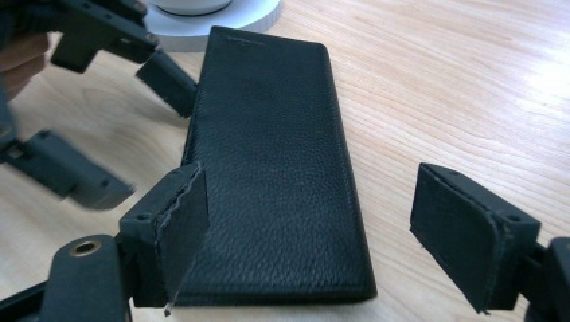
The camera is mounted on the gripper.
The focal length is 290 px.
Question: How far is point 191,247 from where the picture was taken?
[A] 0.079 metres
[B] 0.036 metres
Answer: [A] 0.079 metres

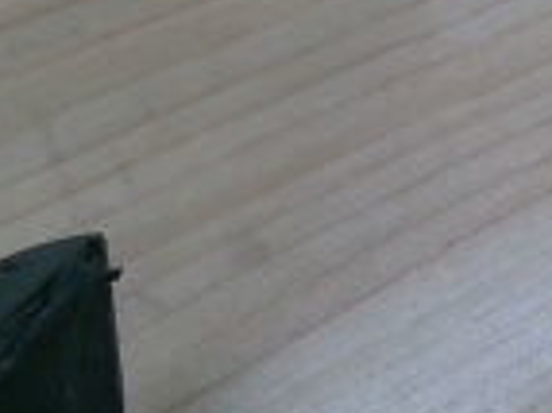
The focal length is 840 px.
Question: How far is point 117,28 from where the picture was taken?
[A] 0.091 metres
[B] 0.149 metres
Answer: [B] 0.149 metres

